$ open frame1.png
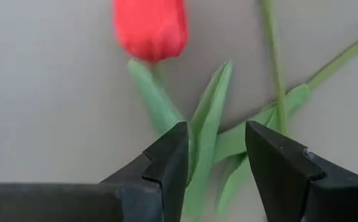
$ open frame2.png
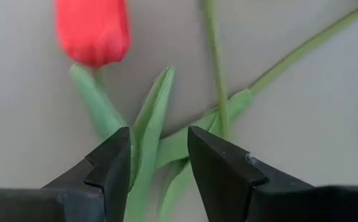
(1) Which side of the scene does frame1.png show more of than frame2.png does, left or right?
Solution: left
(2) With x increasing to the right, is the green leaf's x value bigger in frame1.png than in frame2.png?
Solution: yes
